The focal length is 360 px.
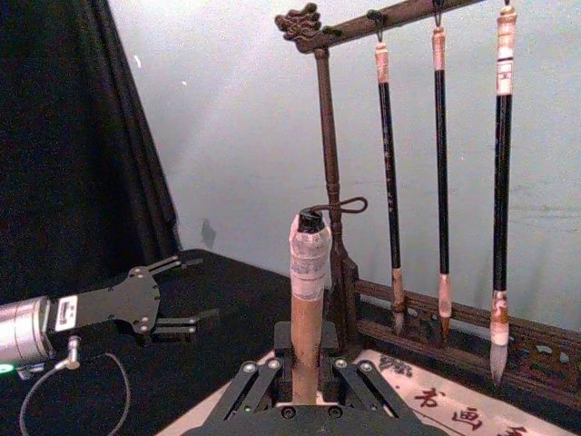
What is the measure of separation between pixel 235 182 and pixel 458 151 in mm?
420

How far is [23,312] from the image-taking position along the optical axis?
317 mm

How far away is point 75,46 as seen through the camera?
797mm

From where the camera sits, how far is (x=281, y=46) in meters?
0.51

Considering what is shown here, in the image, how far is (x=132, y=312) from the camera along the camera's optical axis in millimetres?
331

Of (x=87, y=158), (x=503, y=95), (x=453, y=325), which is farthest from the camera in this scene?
(x=87, y=158)

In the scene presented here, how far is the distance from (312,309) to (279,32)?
477 millimetres

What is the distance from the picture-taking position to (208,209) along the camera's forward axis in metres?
0.79

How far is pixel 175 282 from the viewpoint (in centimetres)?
71.2

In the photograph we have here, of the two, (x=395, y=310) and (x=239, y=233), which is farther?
(x=239, y=233)

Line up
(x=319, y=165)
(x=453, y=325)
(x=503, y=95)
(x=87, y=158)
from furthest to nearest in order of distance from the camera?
(x=87, y=158), (x=319, y=165), (x=453, y=325), (x=503, y=95)

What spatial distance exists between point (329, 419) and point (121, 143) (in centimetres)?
88.8

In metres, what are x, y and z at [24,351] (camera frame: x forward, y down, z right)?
(0.309, 0.117, -0.230)

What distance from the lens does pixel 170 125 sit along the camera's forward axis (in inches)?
31.41

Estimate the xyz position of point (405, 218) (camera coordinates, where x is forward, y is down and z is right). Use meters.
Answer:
(0.445, 0.000, 0.145)

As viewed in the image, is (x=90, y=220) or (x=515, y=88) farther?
(x=90, y=220)

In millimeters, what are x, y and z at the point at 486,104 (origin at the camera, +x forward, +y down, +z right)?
(342, -110, 191)

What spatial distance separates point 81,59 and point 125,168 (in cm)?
25.9

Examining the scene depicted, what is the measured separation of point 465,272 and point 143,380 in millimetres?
406

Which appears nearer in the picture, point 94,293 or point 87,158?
point 94,293

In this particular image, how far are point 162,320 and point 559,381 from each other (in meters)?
0.32

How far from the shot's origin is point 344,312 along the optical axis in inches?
14.74

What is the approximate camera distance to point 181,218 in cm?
90.6
